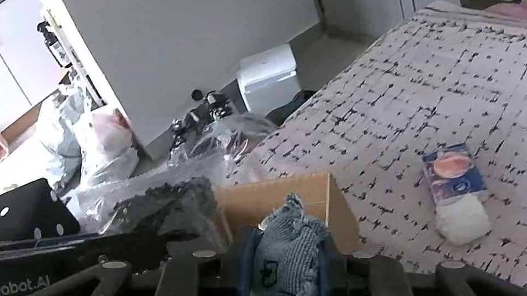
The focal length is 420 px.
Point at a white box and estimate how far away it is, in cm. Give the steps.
Pixel: (266, 77)
Edge pixels: (241, 91), (296, 72)
Size in pixels = sqrt((296 - 241)^2 + (91 - 72)^2) = 58 px
True size: about 19.5 cm
Depth = focal length * true size / size in pixels = 420 * 19.5 / 58 = 141.2 cm
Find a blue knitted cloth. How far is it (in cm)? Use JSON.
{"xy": [284, 295], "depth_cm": 11.8}
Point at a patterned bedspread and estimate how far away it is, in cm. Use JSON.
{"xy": [516, 90], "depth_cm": 46.2}
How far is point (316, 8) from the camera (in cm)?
173.0
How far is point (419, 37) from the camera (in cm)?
61.8
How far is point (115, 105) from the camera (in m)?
1.358
